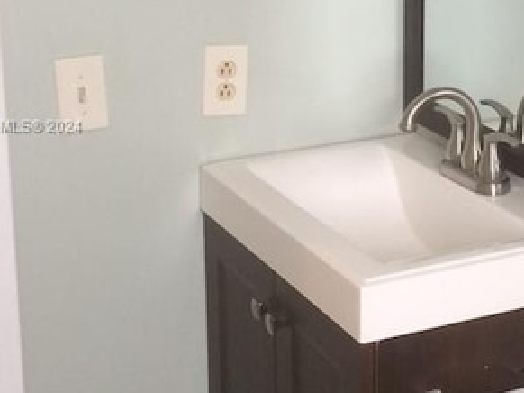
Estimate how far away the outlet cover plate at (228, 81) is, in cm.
225.4
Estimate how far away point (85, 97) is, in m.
2.133
